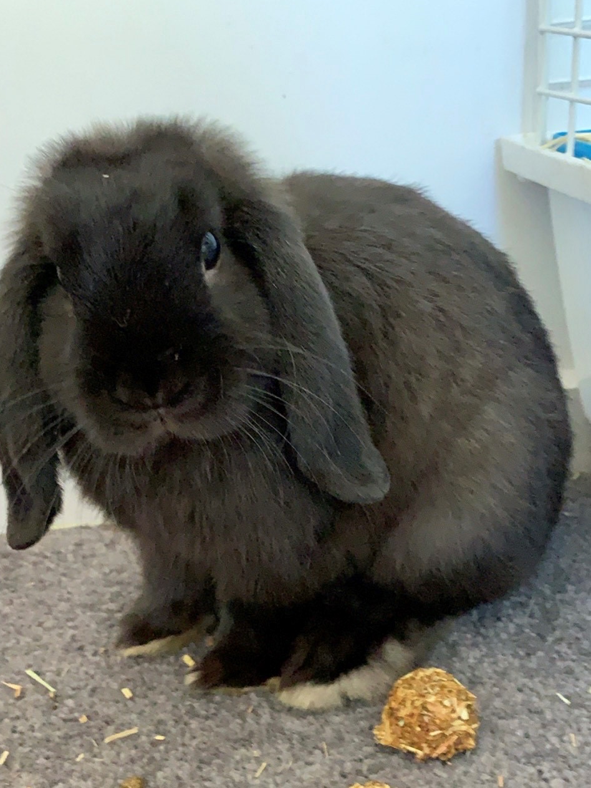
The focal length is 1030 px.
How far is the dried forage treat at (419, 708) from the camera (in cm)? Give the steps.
Edges: (374, 727), (478, 727)
Physical size ≈ 3.9 cm
Size in the image = 478 - 374 = 104 px
Distance = focal length · physical size / size in the image = 1030 · 3.9 / 104 = 38.6 cm
